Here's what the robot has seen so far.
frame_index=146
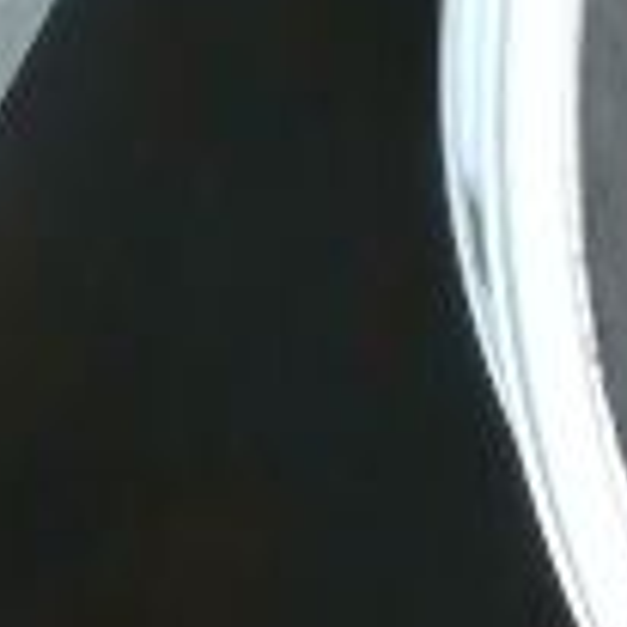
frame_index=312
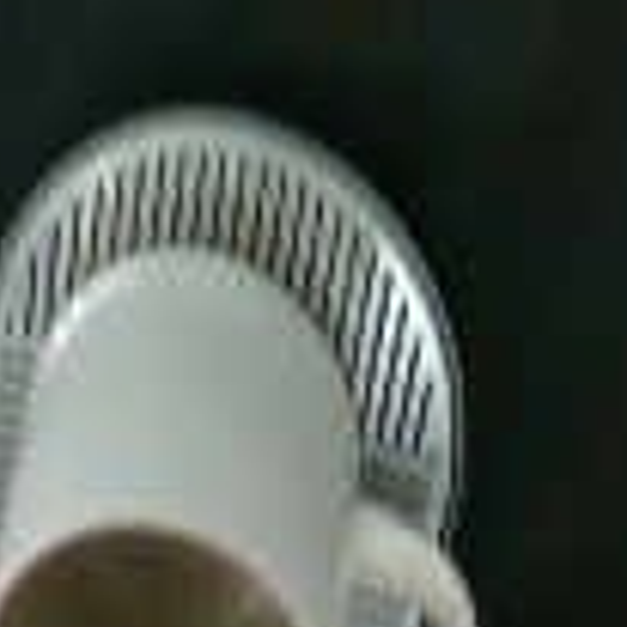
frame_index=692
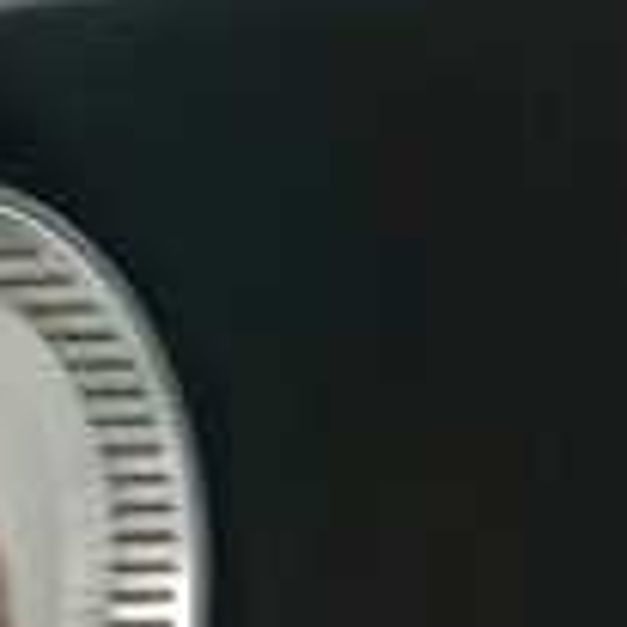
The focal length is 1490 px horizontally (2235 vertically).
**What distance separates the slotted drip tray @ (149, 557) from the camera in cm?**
approx. 43.0 centimetres

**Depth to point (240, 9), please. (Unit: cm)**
approx. 44.1 centimetres

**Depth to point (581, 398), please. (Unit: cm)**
approx. 44.3 centimetres

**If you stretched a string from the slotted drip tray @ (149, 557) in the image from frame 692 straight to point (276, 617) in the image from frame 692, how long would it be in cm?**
approx. 4.5 centimetres

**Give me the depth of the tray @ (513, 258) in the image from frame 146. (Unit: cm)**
approx. 30.6 centimetres

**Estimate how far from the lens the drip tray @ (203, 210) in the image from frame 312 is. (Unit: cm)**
approx. 42.6 centimetres

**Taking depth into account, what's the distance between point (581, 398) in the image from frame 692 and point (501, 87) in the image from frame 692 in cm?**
approx. 6.5 centimetres

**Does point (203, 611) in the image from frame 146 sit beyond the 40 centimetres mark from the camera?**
yes

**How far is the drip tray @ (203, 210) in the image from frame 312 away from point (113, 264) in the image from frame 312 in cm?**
approx. 2.9 centimetres

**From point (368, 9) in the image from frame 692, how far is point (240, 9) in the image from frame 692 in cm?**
approx. 3.8 centimetres

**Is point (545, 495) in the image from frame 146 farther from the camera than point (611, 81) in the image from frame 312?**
no

